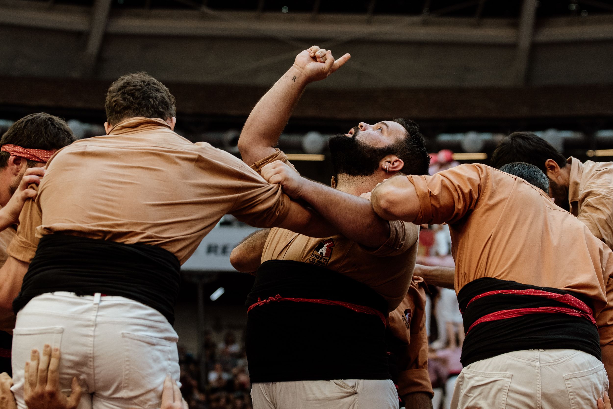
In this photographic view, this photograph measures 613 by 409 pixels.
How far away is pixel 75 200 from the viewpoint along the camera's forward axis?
6.60 ft

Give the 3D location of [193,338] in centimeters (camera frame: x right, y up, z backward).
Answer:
(-292, -346, -1588)

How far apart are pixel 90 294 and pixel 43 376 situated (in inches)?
10.8

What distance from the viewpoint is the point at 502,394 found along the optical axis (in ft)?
6.68

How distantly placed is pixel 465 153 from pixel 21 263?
10.2 meters

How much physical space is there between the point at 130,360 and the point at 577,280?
1.52 m

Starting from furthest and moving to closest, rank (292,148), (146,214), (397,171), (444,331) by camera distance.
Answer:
1. (292,148)
2. (444,331)
3. (397,171)
4. (146,214)

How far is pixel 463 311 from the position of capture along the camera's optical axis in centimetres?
235

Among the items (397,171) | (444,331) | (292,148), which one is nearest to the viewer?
(397,171)

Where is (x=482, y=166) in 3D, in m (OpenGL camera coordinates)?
(0.65, 0.14, -2.29)

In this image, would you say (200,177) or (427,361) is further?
(427,361)

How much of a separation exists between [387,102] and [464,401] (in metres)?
9.63

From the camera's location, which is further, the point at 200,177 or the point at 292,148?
the point at 292,148

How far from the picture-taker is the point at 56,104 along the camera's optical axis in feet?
36.1

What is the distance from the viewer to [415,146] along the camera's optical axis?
2.86 metres

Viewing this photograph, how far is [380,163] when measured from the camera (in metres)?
2.81

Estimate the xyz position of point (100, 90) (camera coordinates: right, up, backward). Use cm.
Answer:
(-373, 206, -1115)

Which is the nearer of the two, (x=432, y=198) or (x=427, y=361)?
(x=432, y=198)

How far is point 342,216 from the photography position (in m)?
2.38

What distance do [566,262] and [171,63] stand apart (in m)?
12.3

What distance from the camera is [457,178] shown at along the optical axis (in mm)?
2258

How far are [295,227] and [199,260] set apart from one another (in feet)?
31.0

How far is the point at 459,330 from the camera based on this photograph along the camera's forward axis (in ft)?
28.2
